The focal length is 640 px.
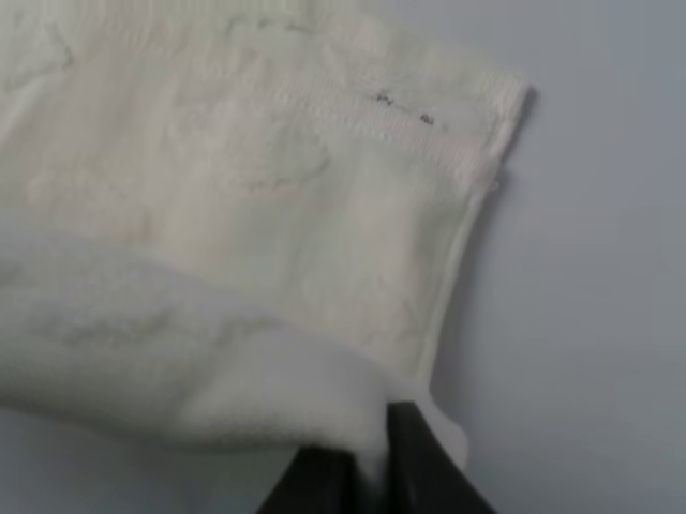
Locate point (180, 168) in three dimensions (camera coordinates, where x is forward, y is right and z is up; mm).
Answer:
(202, -50, 29)

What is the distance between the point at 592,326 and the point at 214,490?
12.9 centimetres

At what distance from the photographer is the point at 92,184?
19.9cm

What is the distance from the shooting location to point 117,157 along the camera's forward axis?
0.203 meters

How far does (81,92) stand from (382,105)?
0.312ft

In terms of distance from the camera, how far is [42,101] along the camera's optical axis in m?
0.202

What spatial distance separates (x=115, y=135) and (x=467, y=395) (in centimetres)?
13.8

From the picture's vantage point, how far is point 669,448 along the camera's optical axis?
21.0cm

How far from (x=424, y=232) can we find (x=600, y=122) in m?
0.074

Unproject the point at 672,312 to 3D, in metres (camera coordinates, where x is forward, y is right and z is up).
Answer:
(0.215, 0.109, -0.017)

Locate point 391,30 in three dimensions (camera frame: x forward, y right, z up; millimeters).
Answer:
(218, 17, 77)

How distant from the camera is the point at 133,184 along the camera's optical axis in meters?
0.201

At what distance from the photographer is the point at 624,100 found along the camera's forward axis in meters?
0.221

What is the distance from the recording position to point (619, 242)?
21.6 cm

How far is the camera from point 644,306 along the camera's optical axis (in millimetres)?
214

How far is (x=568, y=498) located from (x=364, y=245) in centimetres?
10.2

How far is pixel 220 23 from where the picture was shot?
0.702 ft

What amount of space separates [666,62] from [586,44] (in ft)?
0.094
